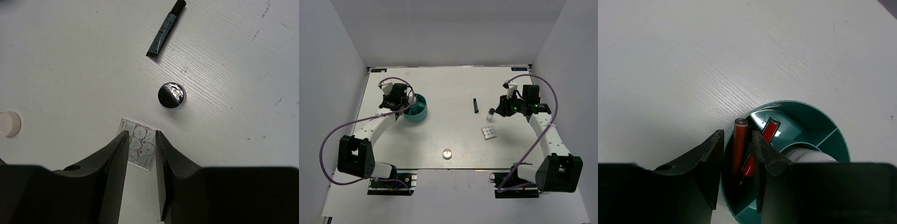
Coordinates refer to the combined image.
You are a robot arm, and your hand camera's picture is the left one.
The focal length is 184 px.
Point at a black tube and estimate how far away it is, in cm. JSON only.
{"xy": [165, 29], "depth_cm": 27.9}
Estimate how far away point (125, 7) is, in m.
0.307
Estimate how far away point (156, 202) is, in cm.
29.9
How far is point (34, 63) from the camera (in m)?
0.345
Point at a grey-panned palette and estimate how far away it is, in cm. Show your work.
Position in the image: (139, 147)
Opposite edges: (129, 162), (142, 124)
Span in the image = √((142 − 129)² + (162 − 124)²) = 40 px
Actual span ≈ 6.7 cm
Depth = focal length × actual span ÷ span in the image = 184 × 6.7 ÷ 40 = 30.8 cm
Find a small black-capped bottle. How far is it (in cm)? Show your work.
Position in the image: (171, 94)
Opposite edges: (159, 102), (182, 87)
Span in the image = √((182 − 159)² + (102 − 87)²) = 27 px
Actual span ≈ 3.1 cm
Depth = focal length × actual span ÷ span in the image = 184 × 3.1 ÷ 27 = 21.1 cm
